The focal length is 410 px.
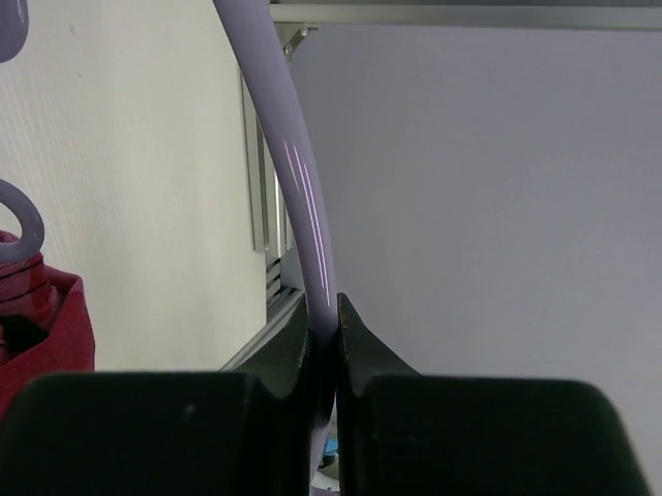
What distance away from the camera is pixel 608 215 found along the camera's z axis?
0.477 metres

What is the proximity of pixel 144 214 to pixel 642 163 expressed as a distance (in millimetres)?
521

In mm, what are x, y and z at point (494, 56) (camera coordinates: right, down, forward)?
(187, -223, 462)

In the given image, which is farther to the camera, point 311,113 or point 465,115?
point 311,113

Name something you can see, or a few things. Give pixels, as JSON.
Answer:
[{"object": "hanger", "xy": [306, 196]}]

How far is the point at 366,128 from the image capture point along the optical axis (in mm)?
557

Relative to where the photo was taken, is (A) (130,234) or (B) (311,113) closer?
(A) (130,234)

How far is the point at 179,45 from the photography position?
1.164ft

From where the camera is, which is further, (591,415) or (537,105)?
(537,105)

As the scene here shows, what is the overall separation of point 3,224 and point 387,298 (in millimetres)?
510

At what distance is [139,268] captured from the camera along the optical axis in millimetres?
370

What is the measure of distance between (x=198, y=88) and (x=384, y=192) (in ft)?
0.964

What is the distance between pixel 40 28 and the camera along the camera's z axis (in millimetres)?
252

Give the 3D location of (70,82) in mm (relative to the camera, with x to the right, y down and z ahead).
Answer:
(-179, -116, 276)

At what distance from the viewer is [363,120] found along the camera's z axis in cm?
55.3

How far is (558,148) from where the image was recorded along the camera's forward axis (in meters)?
0.475

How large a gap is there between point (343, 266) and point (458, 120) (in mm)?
285

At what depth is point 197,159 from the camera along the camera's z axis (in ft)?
1.343
